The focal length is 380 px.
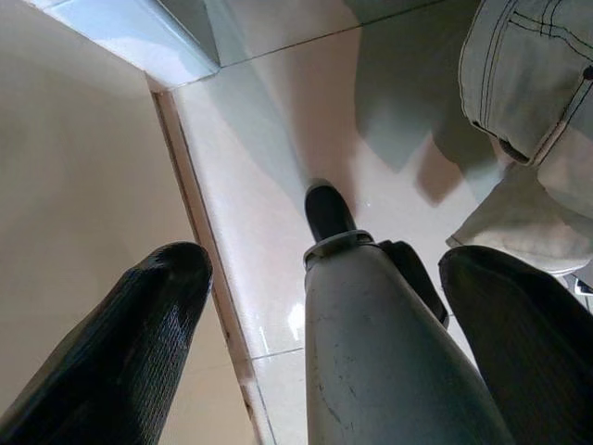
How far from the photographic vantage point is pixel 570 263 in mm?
258

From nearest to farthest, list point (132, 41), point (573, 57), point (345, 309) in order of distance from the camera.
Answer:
point (345, 309) → point (573, 57) → point (132, 41)

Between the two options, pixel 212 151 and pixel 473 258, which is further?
pixel 212 151

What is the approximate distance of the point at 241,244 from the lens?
2.121 feet

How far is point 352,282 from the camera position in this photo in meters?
0.189

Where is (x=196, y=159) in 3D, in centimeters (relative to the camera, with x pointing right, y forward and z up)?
(-17.3, 62.6, 10.4)

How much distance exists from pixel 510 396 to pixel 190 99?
0.621m

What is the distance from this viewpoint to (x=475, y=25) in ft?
0.998

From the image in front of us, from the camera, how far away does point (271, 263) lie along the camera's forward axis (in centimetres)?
64.8

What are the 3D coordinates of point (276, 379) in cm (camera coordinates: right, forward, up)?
(-4.6, 69.1, -28.8)

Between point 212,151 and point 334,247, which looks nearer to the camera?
point 334,247

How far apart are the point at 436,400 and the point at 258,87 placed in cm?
56.6

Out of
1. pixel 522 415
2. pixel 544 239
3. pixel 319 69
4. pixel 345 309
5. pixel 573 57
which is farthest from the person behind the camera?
pixel 319 69

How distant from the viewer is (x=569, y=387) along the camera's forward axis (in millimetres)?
62

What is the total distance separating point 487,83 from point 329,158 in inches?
12.53

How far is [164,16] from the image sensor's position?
16.73 inches

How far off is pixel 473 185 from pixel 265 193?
33.3cm

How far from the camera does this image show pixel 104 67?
44.6cm

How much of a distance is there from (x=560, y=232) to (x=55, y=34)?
47.8cm

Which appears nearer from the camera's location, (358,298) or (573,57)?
(358,298)

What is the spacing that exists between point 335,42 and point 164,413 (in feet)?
1.944

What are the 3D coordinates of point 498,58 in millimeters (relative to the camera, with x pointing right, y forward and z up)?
(152, 288, 126)

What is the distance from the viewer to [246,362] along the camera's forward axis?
68.8 centimetres
